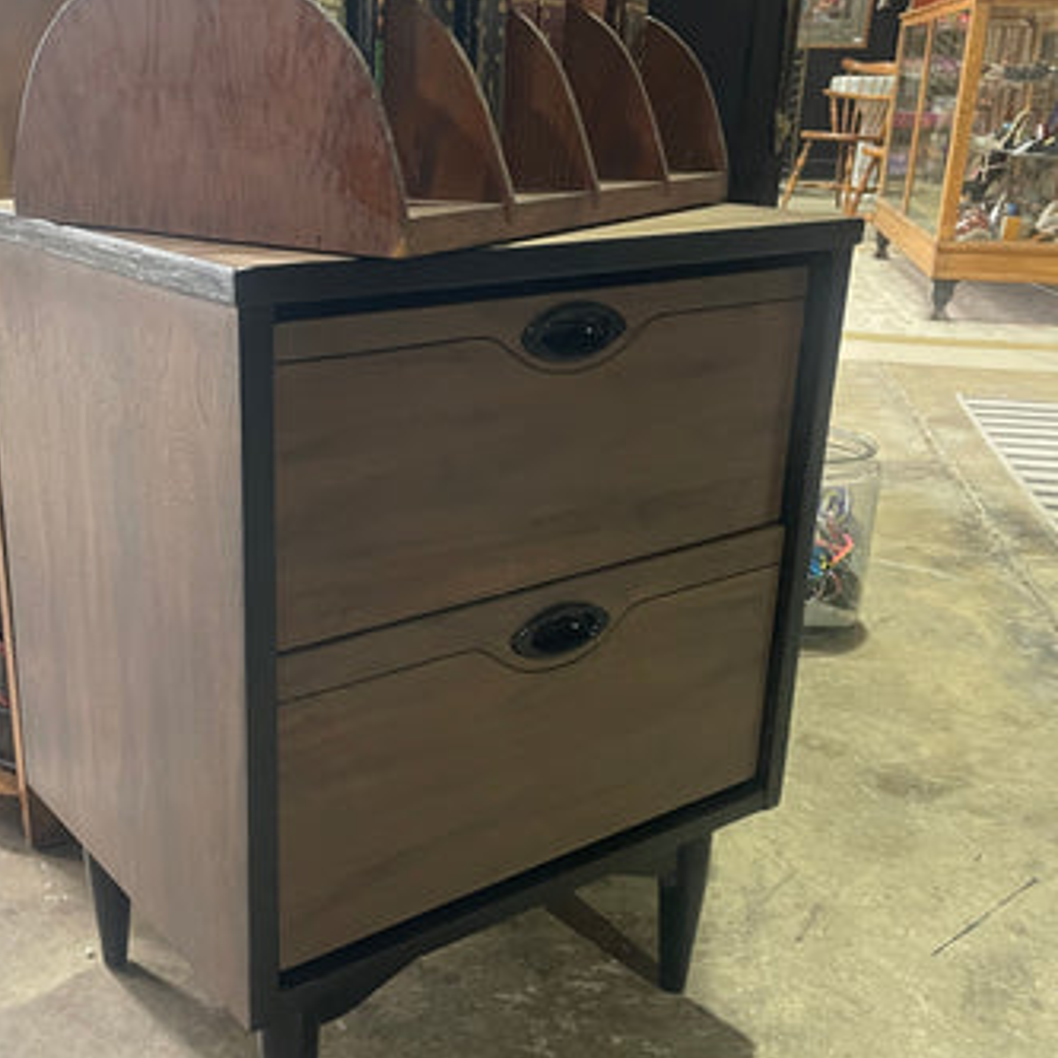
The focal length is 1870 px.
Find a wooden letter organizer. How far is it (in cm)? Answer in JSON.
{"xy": [335, 141], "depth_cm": 102.3}
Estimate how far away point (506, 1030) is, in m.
1.403
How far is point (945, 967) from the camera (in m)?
1.493
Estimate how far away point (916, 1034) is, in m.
1.409
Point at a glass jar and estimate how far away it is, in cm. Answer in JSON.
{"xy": [843, 532], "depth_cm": 219.2}
